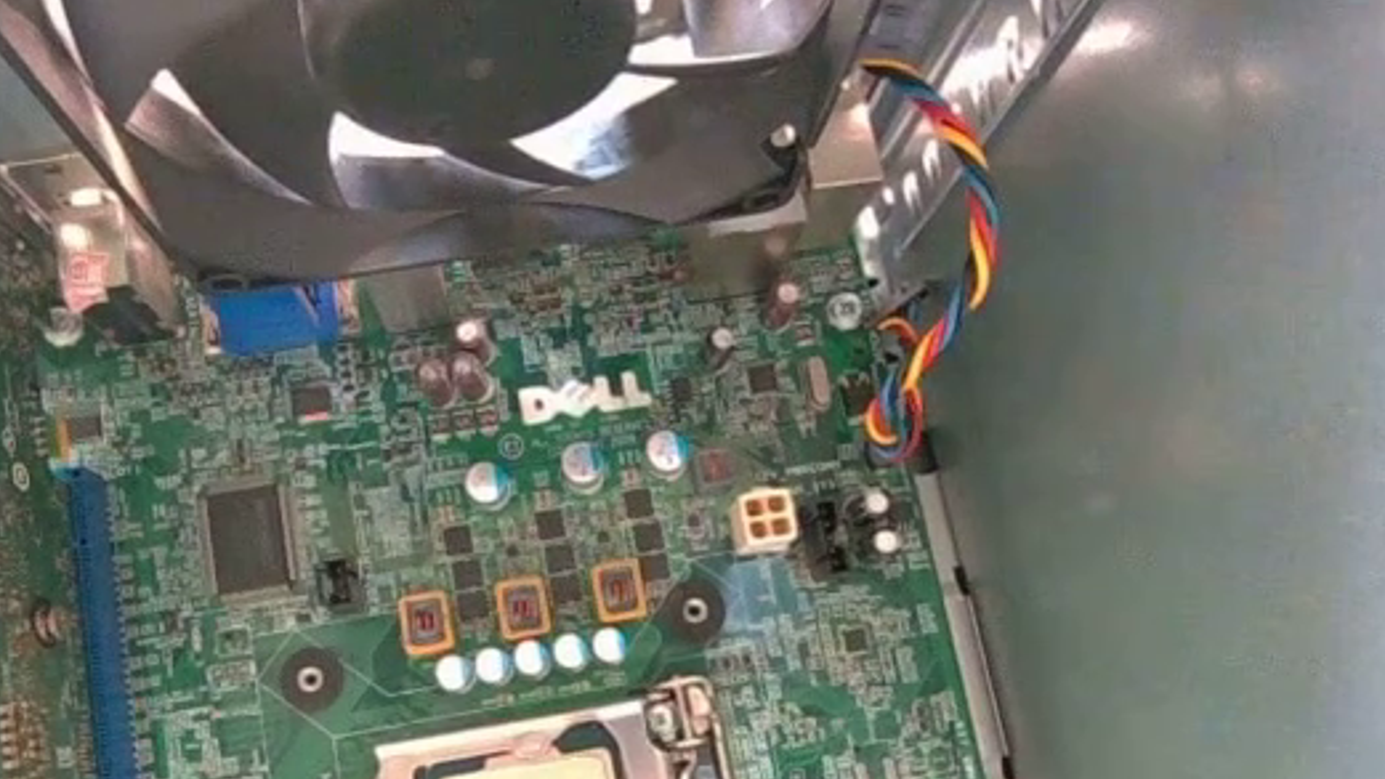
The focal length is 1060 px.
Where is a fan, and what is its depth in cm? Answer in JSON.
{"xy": [346, 81], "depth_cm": 11.8}
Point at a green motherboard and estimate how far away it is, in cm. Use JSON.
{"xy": [410, 604], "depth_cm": 19.9}
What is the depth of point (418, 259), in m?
0.16
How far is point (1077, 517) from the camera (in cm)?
17.4
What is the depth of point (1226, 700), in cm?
14.3
